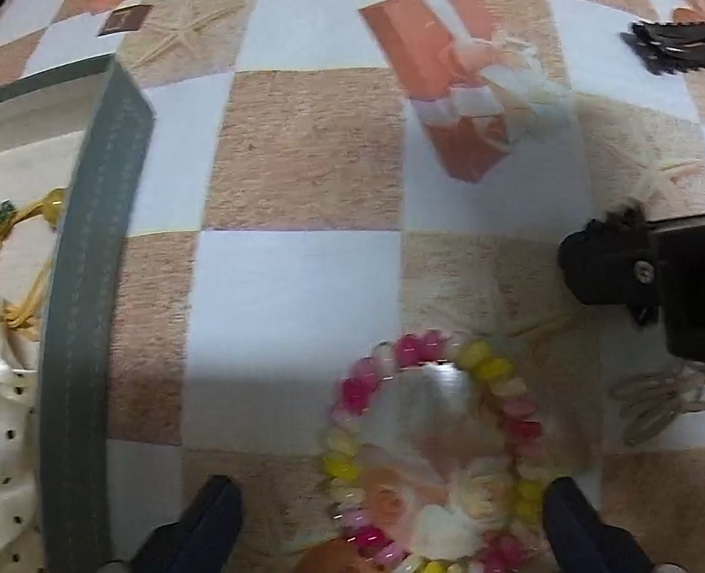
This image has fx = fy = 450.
measured depth of the spot at 670,37	152 millimetres
camera range to the spot at 201,49	163 millimetres
viewer distance to the spot at 330,390	125 millimetres
which nearer the spot at 90,497 vs the spot at 550,150	the spot at 90,497
the spot at 218,340 depth value	131 millimetres
real distance the spot at 550,150 to the spot at 218,340	126 millimetres
